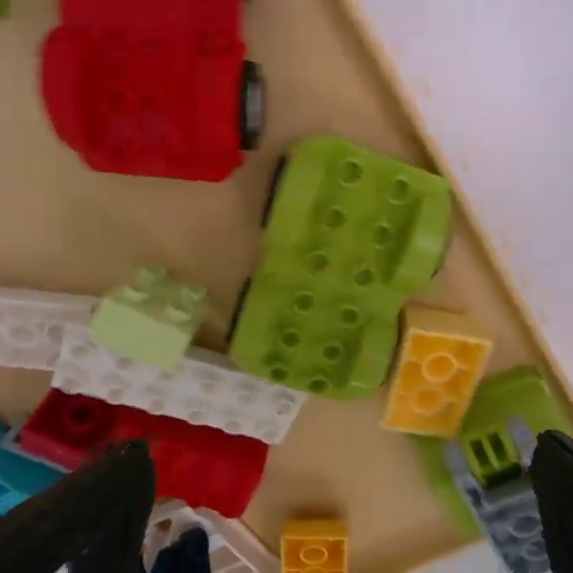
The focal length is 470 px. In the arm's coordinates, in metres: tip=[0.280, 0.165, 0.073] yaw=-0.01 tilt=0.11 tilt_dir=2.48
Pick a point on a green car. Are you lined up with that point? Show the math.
Green car: at (332, 273)
Spot straight below the gripper: (360, 305)
Error right in the image ≈ -0.009 m
Error up in the image ≈ 0.013 m
Image right, in the arm's axes = (cos(yaw), sin(yaw)) = (cos(-0.01), sin(-0.01)) = (1.000, -0.010)
Image up, in the arm's axes = (-sin(yaw), cos(yaw)) = (0.010, 1.000)
Move = error right * image right + error up * image up = -0.009 * (1.000, -0.010) + 0.013 * (0.010, 1.000) = (-0.009, 0.013) m
Target = tip + move = (0.280, 0.165) + (-0.009, 0.013) = (0.271, 0.178) m
Length of the move = sqrt((-0.009)^2 + 0.013^2) = 0.016 m
Lined up (within 0.02 m)? 0.016 < 0.02, so yes
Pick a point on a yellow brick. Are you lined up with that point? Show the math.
Yellow brick: at (436, 373)
Spot straight below the gripper: (360, 305)
Error right in the image ≈ 0.029 m
Error up in the image ≈ -0.030 m
Image right, in the arm's axes = (cos(yaw), sin(yaw)) = (cos(-0.01), sin(-0.01)) = (1.000, -0.010)
Image up, in the arm's axes = (-sin(yaw), cos(yaw)) = (0.010, 1.000)
Move = error right * image right + error up * image up = 0.029 * (1.000, -0.010) + (-0.030) * (0.010, 1.000) = (0.029, -0.030) m
Target = tip + move = (0.280, 0.165) + (0.029, -0.030) = (0.309, 0.135) m
Length of the move = sqrt(0.029^2 + (-0.030)^2) = 0.042 m
Lined up (within 0.02 m)? 0.042 >= 0.02, so no
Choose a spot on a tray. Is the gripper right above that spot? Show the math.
Tray: at (368, 474)
Spot straight below the gripper: (360, 305)
Error right in the image ≈ 0.003 m
Error up in the image ≈ -0.106 m
Image right, in the arm's axes = (cos(yaw), sin(yaw)) = (cos(-0.01), sin(-0.01)) = (1.000, -0.010)
Image up, in the arm's axes = (-sin(yaw), cos(yaw)) = (0.010, 1.000)
Move = error right * image right + error up * image up = 0.003 * (1.000, -0.010) + (-0.106) * (0.010, 1.000) = (0.002, -0.106) m
Target = tip + move = (0.280, 0.165) + (0.002, -0.106) = (0.282, 0.059) m
Length of the move = sqrt(0.002^2 + (-0.106)^2) = 0.106 m
Lined up (within 0.02 m)? 0.106 >= 0.02, so no
